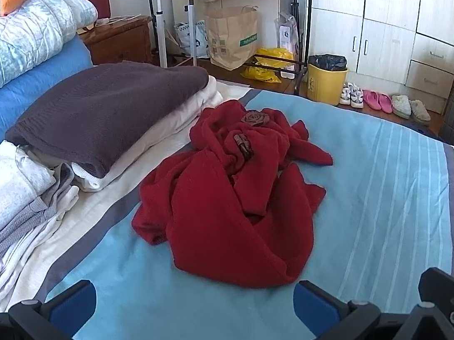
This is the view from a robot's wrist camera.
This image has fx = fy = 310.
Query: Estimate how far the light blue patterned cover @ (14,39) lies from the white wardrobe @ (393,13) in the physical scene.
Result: 1883 mm
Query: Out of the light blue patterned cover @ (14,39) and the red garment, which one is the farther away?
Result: The light blue patterned cover
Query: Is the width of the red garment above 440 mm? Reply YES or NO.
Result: NO
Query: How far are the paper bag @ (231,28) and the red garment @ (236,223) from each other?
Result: 1467 mm
